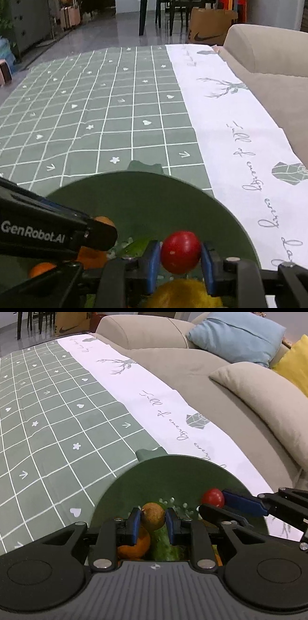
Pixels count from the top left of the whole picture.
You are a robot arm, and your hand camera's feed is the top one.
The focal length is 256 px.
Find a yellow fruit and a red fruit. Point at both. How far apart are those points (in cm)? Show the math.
Yellow fruit: pixel (183, 293), depth ≈ 16.5 cm
Red fruit: pixel (180, 251), depth ≈ 13.3 cm
Offset across the image ≈ 3.9 cm
Depth offset = 16.5 - 13.3 = 3.2 cm
Straight-line distance = √(offset across the image² + depth offset²) = √(3.9² + 3.2²) = 5.0 cm
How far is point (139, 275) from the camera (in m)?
0.09
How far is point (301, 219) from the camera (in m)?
0.28
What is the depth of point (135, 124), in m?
0.41
